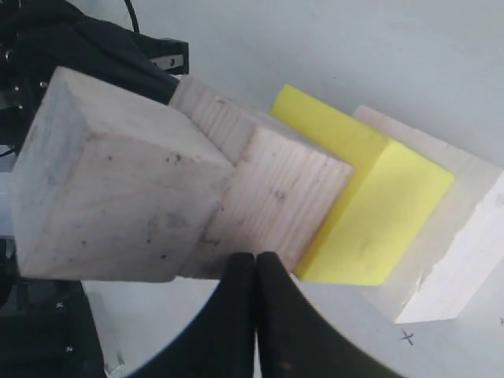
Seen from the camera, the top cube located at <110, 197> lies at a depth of 9 centimeters.
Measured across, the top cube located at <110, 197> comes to 5 centimeters.
